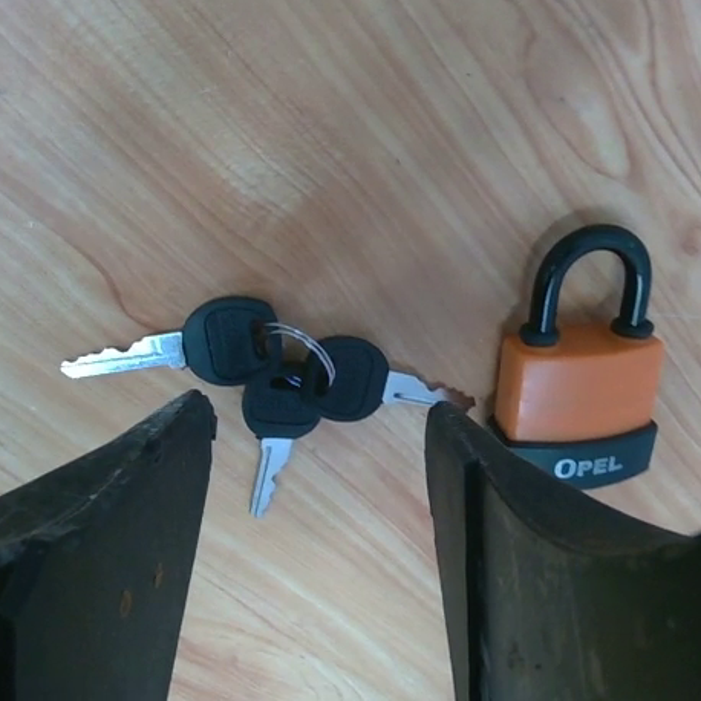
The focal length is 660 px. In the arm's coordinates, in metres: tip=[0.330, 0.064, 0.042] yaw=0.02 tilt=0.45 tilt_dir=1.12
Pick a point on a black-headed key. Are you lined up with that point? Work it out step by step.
Black-headed key: pixel (369, 386)
Where the gripper would land: (301, 359)
Gap right in the picture ≈ 0.018 m
Gap up in the picture ≈ -0.008 m
Picture right, in the arm's axes = (cos(yaw), sin(yaw)) = (cos(0.02), sin(0.02)) = (1.000, 0.020)
Picture up, in the arm's axes = (-sin(yaw), cos(yaw)) = (-0.020, 1.000)
Move = gap right · picture right + gap up · picture up = 0.018 · (1.000, 0.020) + (-0.008) · (-0.020, 1.000) = (0.018, -0.008) m
Goal = tip + move = (0.330, 0.064) + (0.018, -0.008) = (0.348, 0.056) m
Length of the move = √(0.018² + (-0.008)²) = 0.01970 m
Lined up (within 0.02 m)? 0.01970 < 0.02, so yes
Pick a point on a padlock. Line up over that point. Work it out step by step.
Padlock: pixel (571, 421)
Where the gripper would land: (301, 359)
Gap right in the picture ≈ 0.070 m
Gap up in the picture ≈ -0.018 m
Picture right, in the arm's axes = (cos(yaw), sin(yaw)) = (cos(0.02), sin(0.02)) = (1.000, 0.020)
Picture up, in the arm's axes = (-sin(yaw), cos(yaw)) = (-0.020, 1.000)
Move = gap right · picture right + gap up · picture up = 0.070 · (1.000, 0.020) + (-0.018) · (-0.020, 1.000) = (0.070, -0.017) m
Goal = tip + move = (0.330, 0.064) + (0.070, -0.017) = (0.400, 0.047) m
Length of the move = √(0.070² + (-0.017)²) = 0.072 m
Already lined up (within 0.02 m)? 0.072 ≥ 0.02, so no
